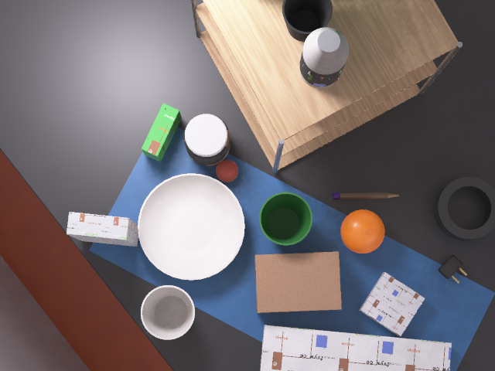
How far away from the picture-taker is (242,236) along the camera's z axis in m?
1.958

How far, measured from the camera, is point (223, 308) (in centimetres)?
199.1

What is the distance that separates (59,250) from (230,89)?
1.073 m

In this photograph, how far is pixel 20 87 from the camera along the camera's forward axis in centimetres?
203.4

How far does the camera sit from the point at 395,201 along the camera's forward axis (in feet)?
6.607

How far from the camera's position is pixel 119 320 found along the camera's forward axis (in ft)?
9.564

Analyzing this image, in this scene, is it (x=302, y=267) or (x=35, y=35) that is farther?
(x=35, y=35)

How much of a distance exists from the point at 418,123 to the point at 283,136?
459mm

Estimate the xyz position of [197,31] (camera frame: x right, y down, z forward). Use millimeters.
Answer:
(-88, -271, 1996)

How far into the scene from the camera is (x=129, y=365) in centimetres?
290.3

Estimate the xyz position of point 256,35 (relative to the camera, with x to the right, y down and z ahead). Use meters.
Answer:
(0.013, -0.219, 1.665)

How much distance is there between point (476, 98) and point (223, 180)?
47.7cm

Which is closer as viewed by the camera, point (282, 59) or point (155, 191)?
point (282, 59)

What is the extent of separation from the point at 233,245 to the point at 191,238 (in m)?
0.081

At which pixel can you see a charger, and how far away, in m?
(451, 267), 1.984 m

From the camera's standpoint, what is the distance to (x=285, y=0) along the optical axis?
1580 millimetres

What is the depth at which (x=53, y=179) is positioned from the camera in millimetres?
2016

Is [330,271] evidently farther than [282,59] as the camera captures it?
Yes

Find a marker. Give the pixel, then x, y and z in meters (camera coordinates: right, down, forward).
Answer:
(363, 195), at (0.205, 0.018, 2.003)
